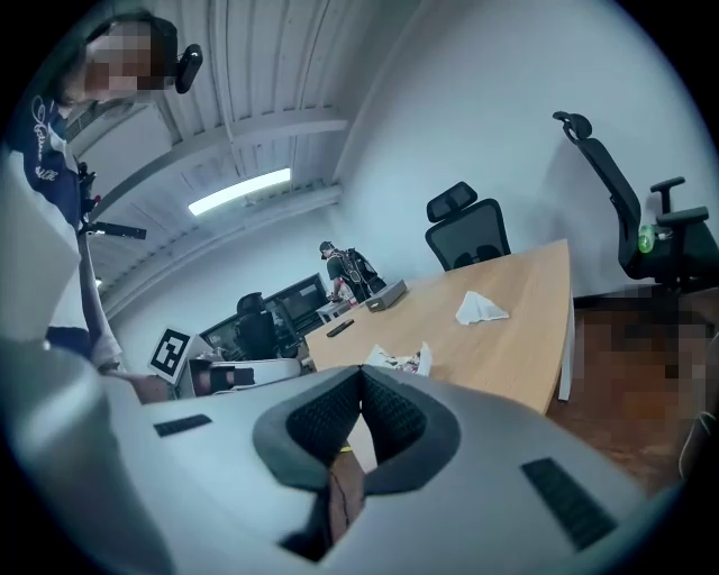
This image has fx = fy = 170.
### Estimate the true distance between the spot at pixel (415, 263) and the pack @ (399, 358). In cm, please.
around 200.2 cm

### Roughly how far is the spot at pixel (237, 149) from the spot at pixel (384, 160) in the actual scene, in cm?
around 181.7 cm

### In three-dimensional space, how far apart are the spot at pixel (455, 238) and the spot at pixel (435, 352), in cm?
around 97.1 cm

